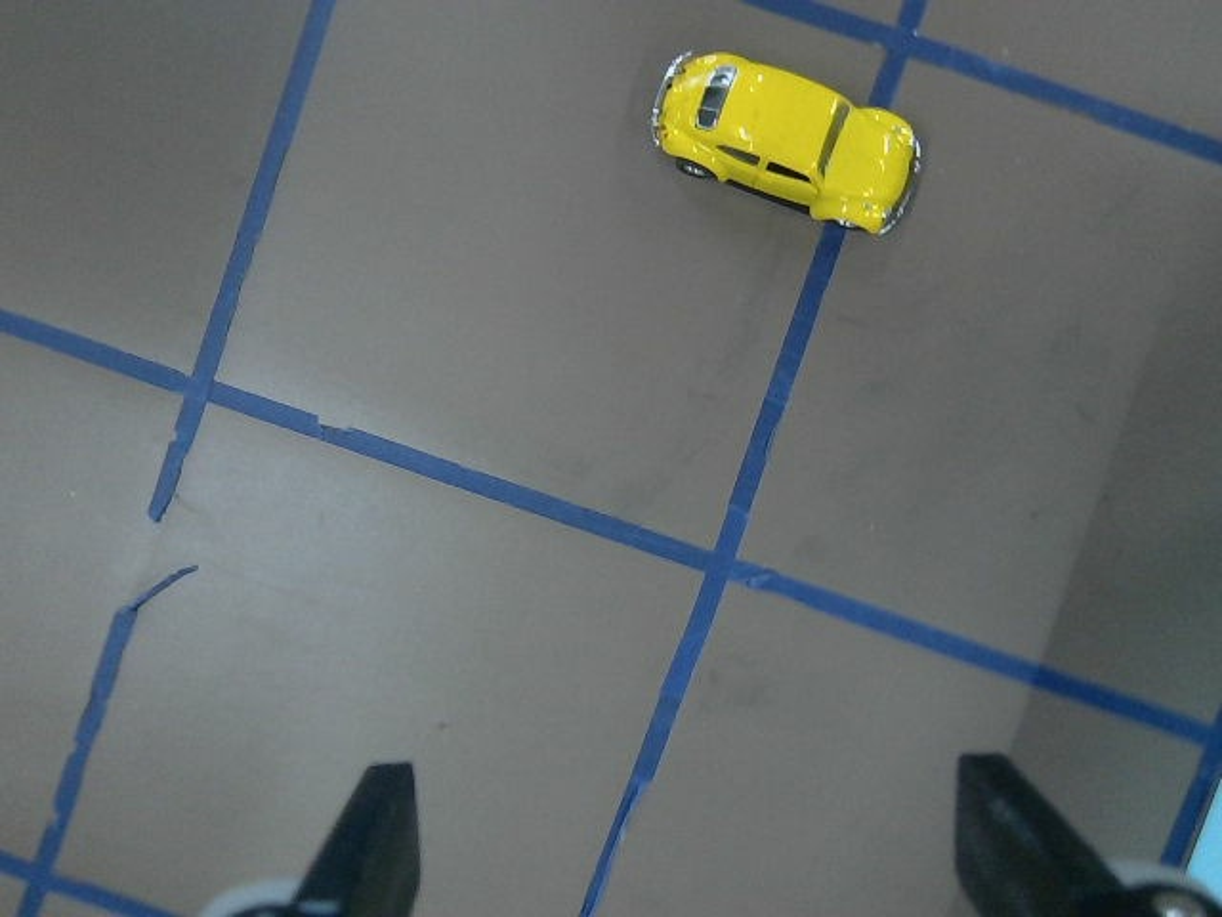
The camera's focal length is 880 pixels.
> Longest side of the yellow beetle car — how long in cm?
11.5 cm
